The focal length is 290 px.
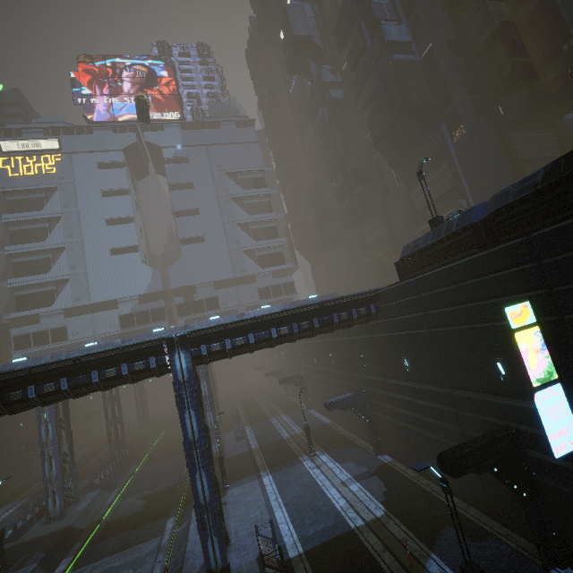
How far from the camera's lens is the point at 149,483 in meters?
30.3

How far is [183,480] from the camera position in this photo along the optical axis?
27.4 meters

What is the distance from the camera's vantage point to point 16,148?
5341 centimetres

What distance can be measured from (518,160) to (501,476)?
26731 millimetres

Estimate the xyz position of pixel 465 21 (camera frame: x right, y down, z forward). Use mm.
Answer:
(17369, -25726, 27859)

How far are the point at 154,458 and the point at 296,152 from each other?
64.1 metres

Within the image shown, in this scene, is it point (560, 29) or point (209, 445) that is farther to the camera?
point (560, 29)

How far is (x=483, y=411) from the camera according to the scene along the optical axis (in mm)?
12727

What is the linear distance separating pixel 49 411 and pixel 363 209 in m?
40.9

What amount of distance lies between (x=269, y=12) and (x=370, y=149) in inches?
1763

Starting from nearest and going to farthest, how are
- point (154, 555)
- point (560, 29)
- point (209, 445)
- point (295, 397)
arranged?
point (209, 445) < point (154, 555) < point (560, 29) < point (295, 397)

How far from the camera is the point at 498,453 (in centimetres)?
1089

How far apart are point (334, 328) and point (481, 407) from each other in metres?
8.21

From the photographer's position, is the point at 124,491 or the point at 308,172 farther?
the point at 308,172

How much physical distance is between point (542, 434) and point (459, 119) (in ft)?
92.4

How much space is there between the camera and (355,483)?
1922 centimetres

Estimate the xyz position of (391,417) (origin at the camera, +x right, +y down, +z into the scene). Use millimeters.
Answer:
(7395, 9221, 20141)

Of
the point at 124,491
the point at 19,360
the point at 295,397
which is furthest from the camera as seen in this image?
the point at 295,397

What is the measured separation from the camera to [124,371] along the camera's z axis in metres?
14.6

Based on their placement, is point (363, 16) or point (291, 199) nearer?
point (363, 16)

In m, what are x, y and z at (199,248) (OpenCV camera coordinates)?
(-17.48, -7.62, 57.38)

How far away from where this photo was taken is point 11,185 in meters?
52.1

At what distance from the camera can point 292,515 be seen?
1747cm
